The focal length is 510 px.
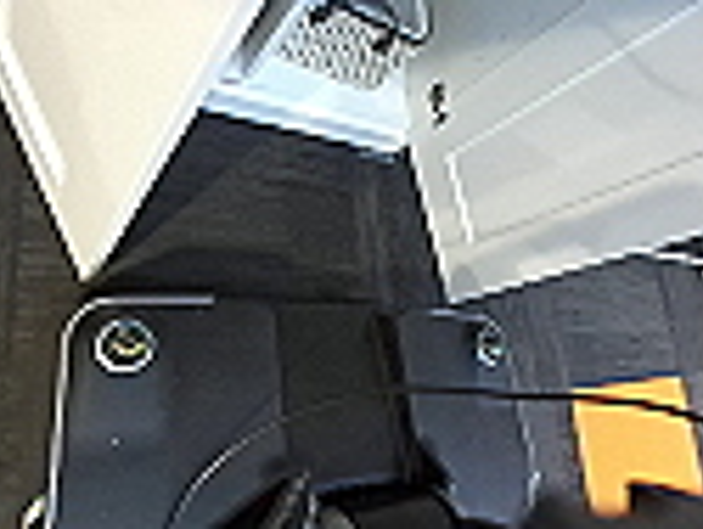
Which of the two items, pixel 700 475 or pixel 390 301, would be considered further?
pixel 700 475

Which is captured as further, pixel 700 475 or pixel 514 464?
pixel 700 475

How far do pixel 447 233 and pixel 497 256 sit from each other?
0.458 feet

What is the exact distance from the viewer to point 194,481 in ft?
1.675

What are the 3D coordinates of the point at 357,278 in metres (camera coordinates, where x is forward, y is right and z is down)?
(1.050, 0.013, 0.030)

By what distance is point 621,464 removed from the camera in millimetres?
1302

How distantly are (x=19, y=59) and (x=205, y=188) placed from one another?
341 mm

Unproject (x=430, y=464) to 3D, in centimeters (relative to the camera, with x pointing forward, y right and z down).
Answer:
(66.6, 10.6, 26.9)

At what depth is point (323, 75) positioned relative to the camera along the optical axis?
3.348 feet

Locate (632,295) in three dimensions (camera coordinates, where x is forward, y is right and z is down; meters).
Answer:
(1.566, 0.900, 0.099)

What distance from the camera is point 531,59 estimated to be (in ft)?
2.839

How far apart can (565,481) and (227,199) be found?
1.029m

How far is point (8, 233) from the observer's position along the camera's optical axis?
0.743 m

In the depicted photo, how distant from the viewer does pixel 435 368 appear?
742mm

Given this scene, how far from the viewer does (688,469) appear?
1459 mm

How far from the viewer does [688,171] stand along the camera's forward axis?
2.247ft

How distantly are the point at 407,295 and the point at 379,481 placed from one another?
1.703 feet

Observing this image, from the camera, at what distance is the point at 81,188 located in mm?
575

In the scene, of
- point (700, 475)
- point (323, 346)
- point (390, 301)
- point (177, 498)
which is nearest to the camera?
point (177, 498)

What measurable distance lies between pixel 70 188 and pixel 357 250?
57.6 centimetres

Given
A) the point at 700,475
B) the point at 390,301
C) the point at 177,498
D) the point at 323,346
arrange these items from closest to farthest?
the point at 177,498
the point at 323,346
the point at 390,301
the point at 700,475

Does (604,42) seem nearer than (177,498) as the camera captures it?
No

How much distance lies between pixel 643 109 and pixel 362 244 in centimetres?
57.0
